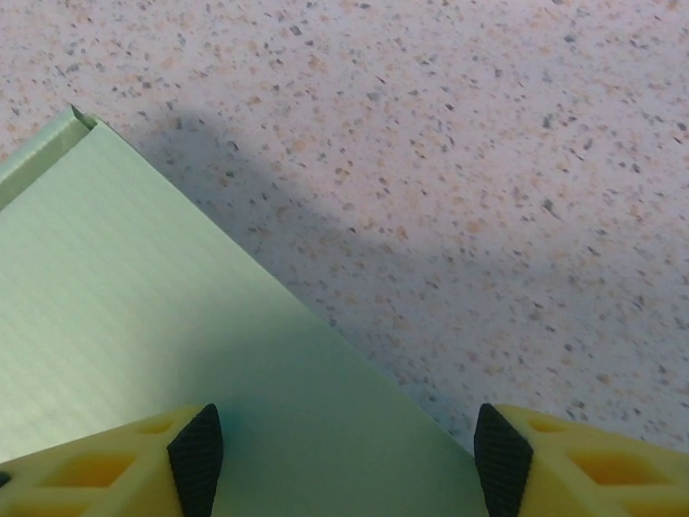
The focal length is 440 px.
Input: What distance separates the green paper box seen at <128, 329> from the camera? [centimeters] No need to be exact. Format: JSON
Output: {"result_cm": 10}
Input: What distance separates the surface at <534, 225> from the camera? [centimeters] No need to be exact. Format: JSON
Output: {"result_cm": 15}
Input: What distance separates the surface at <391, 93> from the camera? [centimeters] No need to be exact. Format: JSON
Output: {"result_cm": 16}
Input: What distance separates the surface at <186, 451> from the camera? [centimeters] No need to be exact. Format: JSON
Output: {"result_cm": 8}
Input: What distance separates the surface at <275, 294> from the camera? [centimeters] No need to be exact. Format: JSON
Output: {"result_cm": 10}
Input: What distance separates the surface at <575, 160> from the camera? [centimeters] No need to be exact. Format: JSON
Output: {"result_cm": 15}
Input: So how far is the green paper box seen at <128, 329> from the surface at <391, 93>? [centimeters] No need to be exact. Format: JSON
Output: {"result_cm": 12}
